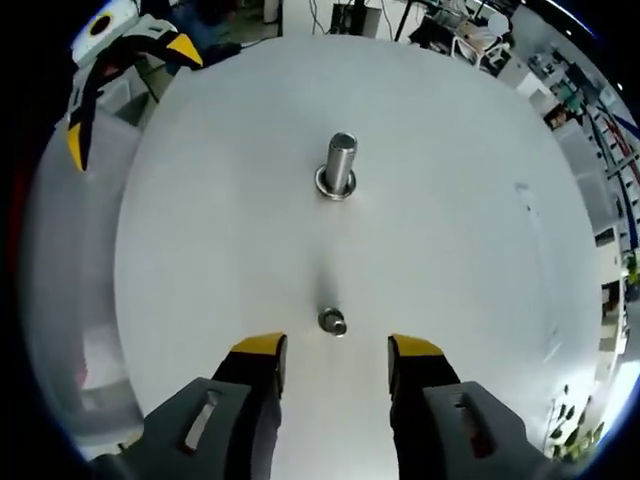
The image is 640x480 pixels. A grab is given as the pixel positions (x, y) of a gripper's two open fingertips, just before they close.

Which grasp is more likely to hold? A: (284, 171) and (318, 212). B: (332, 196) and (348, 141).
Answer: B

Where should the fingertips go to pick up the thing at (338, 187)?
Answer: [[320, 139], [359, 198]]

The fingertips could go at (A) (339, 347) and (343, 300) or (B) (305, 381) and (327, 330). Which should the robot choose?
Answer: A

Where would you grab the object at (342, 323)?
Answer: [[324, 350], [344, 295]]

